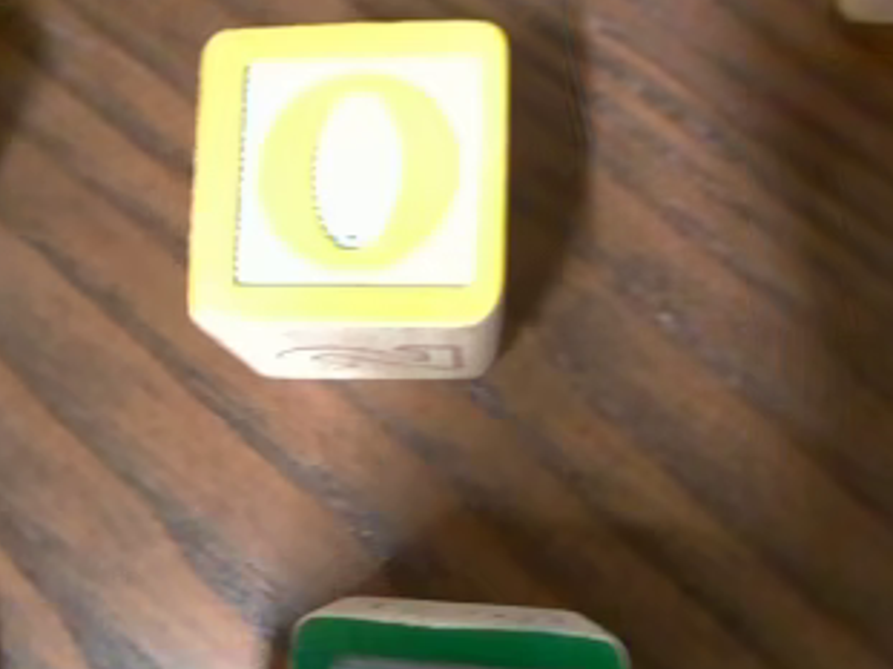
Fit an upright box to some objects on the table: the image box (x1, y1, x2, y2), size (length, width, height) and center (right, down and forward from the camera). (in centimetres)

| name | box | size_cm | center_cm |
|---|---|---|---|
| yellow letter block | [190, 20, 508, 379] | [3.1, 2.9, 3.0] | [-0.9, -1.1, 10.5] |

